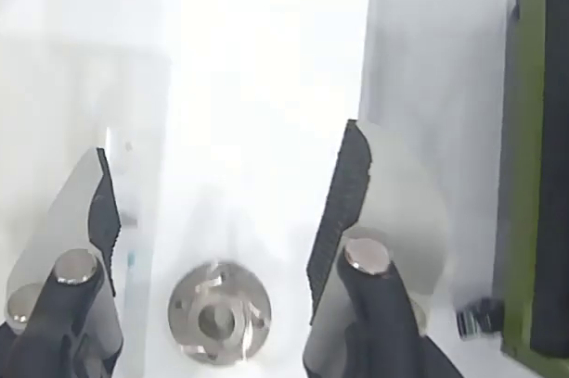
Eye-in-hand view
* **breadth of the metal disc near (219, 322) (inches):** 2.2
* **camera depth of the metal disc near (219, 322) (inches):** 9.6
